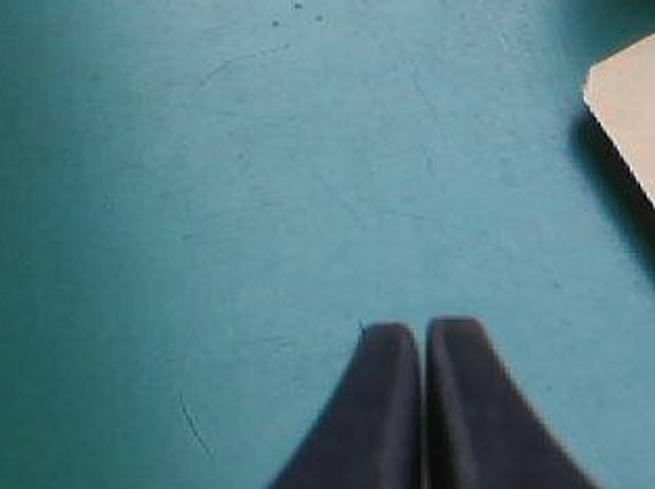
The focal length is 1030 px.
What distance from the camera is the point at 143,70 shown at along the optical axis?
1.228ft

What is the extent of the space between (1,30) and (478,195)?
18.5 centimetres

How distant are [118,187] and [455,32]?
0.143 meters

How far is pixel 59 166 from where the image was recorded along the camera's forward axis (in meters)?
0.346

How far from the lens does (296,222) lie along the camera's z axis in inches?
13.19

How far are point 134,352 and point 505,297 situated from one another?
0.111 meters

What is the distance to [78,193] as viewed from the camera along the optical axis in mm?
339

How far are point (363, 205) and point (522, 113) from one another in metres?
0.074

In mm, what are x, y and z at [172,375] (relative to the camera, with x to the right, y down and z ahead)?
(-43, 36, 301)

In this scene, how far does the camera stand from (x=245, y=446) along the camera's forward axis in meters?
0.290

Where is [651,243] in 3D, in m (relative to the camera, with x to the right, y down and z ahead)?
(0.106, 0.000, 0.334)

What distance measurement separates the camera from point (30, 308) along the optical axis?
31.4 cm

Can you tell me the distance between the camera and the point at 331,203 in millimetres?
340

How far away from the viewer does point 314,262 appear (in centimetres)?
32.6

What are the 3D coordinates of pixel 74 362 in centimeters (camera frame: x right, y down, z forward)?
(-7.0, 3.2, 30.3)

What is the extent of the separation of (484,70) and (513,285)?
9.8 cm

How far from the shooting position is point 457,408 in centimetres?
9.6
